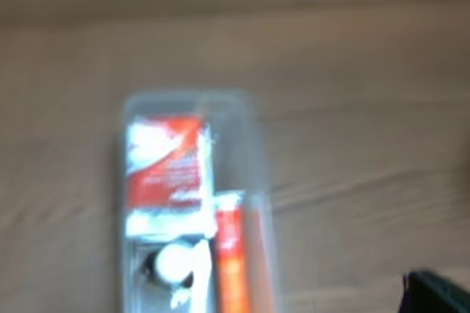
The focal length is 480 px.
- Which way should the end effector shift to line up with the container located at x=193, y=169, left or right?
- right
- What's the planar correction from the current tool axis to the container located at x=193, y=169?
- right: 2.0 cm, down: 16.7 cm
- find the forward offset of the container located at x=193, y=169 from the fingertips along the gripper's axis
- 30.7 cm
